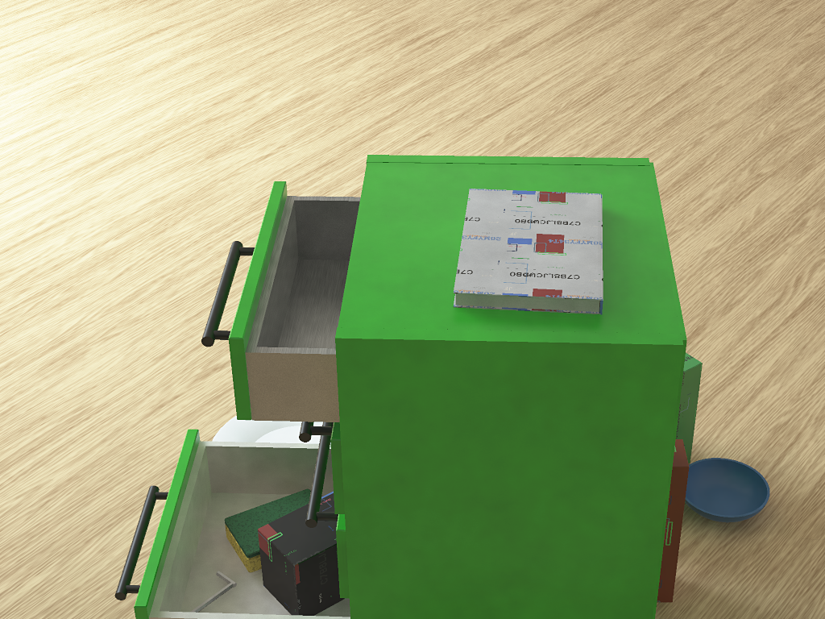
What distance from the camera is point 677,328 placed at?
108.1cm

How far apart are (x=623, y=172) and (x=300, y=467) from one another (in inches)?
19.09

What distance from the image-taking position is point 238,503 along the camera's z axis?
1521 millimetres

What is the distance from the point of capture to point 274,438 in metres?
1.797

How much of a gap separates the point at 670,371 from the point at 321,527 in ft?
1.462

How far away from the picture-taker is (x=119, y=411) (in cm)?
185.5

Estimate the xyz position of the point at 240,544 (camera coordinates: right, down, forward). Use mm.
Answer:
(-176, 240, 1428)

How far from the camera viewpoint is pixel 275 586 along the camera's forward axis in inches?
54.67

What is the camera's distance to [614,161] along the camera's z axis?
1.312 m

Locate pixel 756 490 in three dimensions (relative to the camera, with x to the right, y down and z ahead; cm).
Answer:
(41.5, 21.8, 168.5)

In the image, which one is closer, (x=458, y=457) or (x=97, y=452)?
(x=458, y=457)

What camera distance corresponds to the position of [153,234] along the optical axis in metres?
2.242

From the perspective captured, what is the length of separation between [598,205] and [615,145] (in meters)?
1.293

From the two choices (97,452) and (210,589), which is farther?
(97,452)

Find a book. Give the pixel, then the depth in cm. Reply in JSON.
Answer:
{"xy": [531, 252], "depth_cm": 115.1}

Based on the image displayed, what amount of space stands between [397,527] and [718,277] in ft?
3.505

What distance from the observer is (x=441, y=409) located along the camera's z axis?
3.635 feet

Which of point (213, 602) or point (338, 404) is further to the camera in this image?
point (213, 602)

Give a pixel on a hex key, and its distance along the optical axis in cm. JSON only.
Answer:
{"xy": [217, 593], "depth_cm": 140.1}
